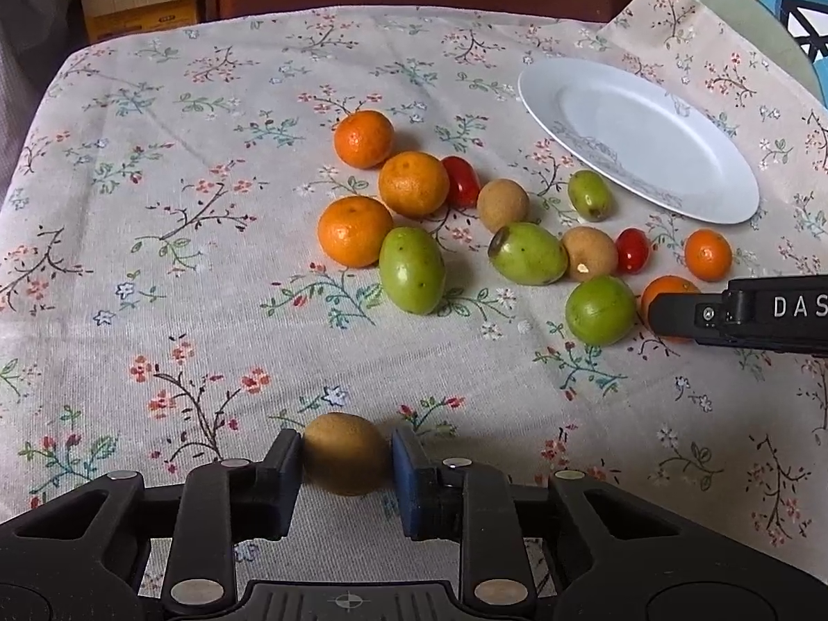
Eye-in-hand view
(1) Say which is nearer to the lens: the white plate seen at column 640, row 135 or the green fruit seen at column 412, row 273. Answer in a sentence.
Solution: In the depth comparison of the white plate seen at column 640, row 135 and the green fruit seen at column 412, row 273, the closer one is the green fruit.
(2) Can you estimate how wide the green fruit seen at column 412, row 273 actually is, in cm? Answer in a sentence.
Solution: The real width of the green fruit seen at column 412, row 273 is roughly 2.7cm.
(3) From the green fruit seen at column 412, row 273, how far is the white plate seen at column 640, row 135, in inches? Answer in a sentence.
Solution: The real-world distance between the green fruit seen at column 412, row 273 and the white plate seen at column 640, row 135 is approximately 10.5in.
